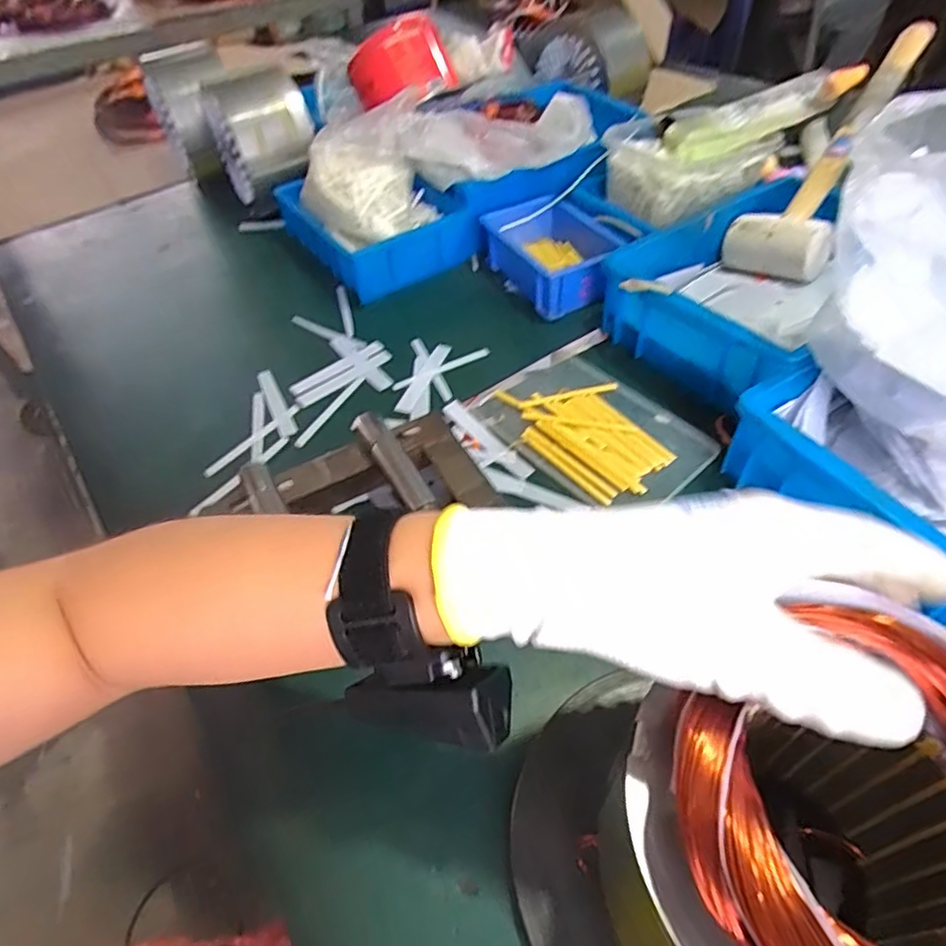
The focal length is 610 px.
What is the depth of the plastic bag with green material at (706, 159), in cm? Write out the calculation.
Endpoints: (606, 161), (837, 98)
Physical size ~ 25.0 cm
Size in the image = sqrt((837 - 606)**2 + (161 - 98)**2) = 239 px
Distance from the camera = focal length * physical size / size in the image = 610 * 25.0 / 239 = 63.8 cm
